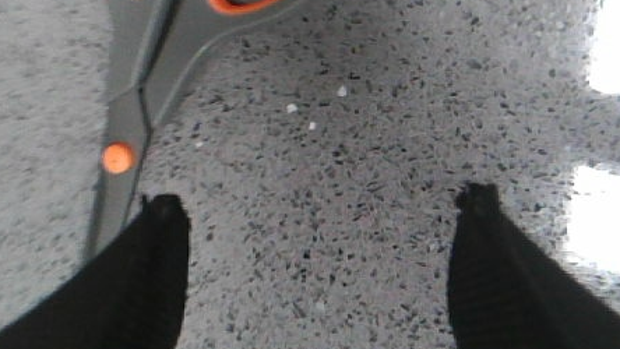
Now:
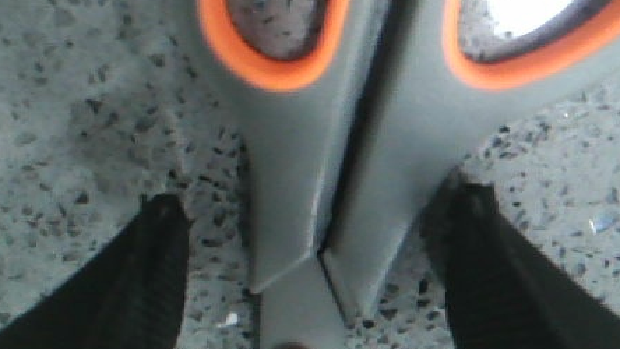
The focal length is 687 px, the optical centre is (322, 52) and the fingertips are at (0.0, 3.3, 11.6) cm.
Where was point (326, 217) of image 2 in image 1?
[145, 69]
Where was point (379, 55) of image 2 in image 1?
out of view
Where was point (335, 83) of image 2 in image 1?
out of view
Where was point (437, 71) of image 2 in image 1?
out of view
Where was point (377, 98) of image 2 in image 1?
[175, 10]
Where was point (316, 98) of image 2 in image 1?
[144, 4]
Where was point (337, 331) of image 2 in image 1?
[141, 133]
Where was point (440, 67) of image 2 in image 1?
out of view
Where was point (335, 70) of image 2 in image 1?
out of view
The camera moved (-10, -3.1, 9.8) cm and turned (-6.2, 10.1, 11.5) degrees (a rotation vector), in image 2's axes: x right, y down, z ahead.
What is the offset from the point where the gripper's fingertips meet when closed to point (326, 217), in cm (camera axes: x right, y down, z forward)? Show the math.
Same point in image 1: (145, 69)
Lens distortion: small
With the camera's turn undone = (145, 69) rotated by (6.2, -10.1, -11.5) degrees = (9, 44)
Shift in x = 9 - 326 = -317 px
Pixels from centre = 9 - 322 = -313 px
Depth = (focal length × move right - pixels from centre × move ahead) / shift = (687 × (-10) - (-313) × 9.8) / (-317) = (-6870 - (-3067.4)) / (-317) = -3802.6 / (-317) = 12.0 cm
Right of the camera = (x - centre x) × depth / focal length = (326 - 322) × 12.0 / 687 = 0.1 cm
Down from the camera = (y - centre y) × depth / focal length = (217 - 52) × 12.0 / 687 = 2.9 cm
Offset = (right, down, depth) - fingertips = (0.1, 2.9, 12.0) - (0.0, 3.3, 11.6) = (0.1, -0.4, 0.4) cm
If I closed now, would that point be between the fingertips? yes
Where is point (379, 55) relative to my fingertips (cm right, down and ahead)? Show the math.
Same point in image 1: out of view, so can't triangulate
Estimated depth ≈ 11.6 cm
Right of the camera = (x - centre x) × depth / focal length = (379 - 322) × 11.6 / 687 = 1.0 cm
Down from the camera = (y - centre y) × depth / focal length = (55 - 52) × 11.6 / 687 = 0.1 cm
Offset = (right, down, depth) - fingertips = (1.0, 0.1, 11.6) - (0.0, 3.3, 11.6) = (1.0, -3.2, 0.0) cm
If I closed now, would that point be between the fingertips? no
